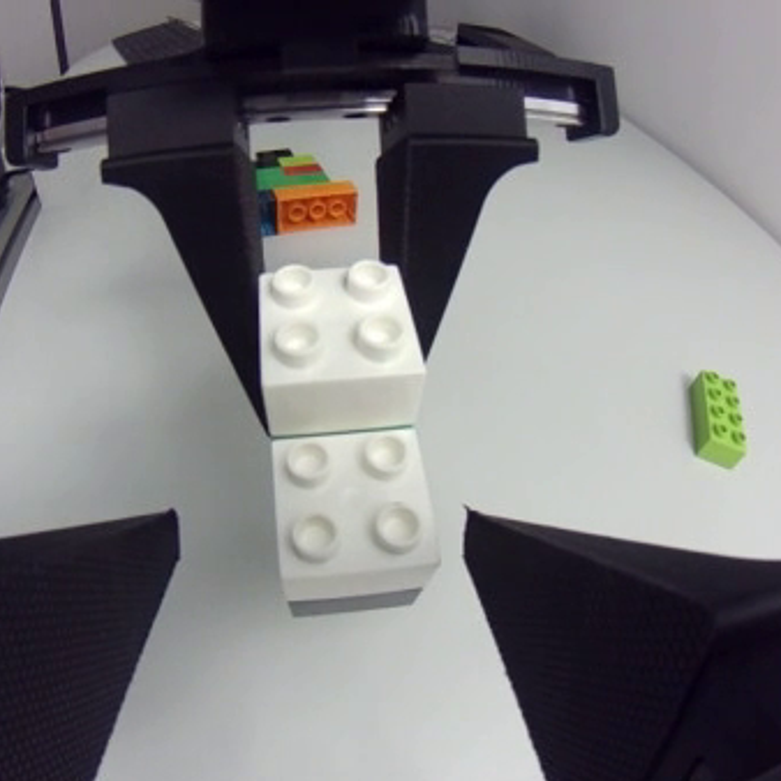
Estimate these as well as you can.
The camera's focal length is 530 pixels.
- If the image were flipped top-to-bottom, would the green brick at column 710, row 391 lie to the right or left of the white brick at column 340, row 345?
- Right.
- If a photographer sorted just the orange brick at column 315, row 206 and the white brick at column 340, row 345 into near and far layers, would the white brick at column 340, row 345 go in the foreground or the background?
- The foreground.
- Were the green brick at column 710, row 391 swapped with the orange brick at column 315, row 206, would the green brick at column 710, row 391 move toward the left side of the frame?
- Yes.
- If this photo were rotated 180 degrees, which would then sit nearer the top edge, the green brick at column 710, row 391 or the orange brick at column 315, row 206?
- The green brick.
